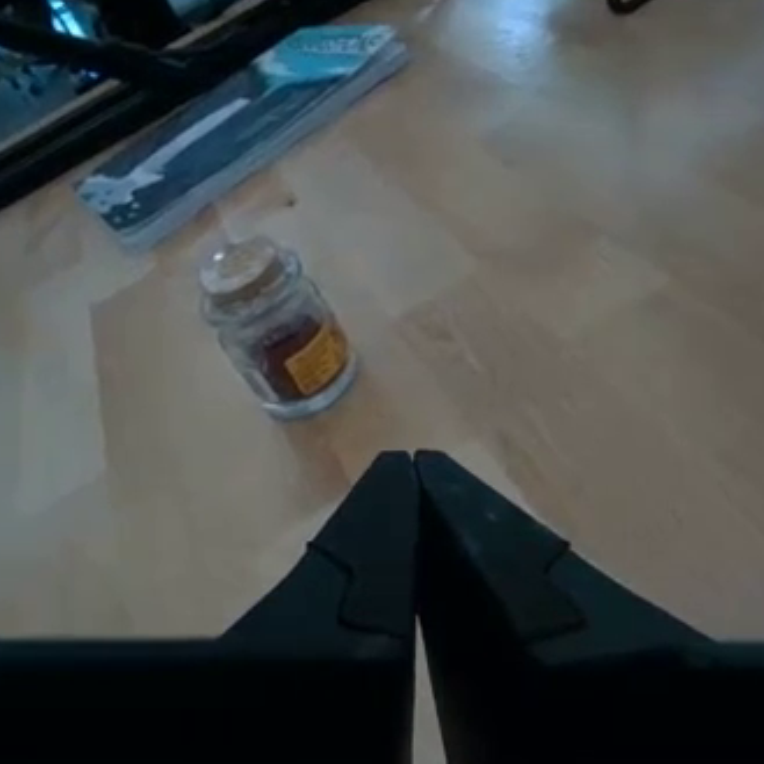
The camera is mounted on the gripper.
[request] If a photographer sorted just the book and the jar into near and far layers, would the jar go in the foreground or the background?
[reply] the foreground
[request] Starting a slow downward pan at the top of the picture, which would a viewer see before the other: the jar or the book?
[reply] the book
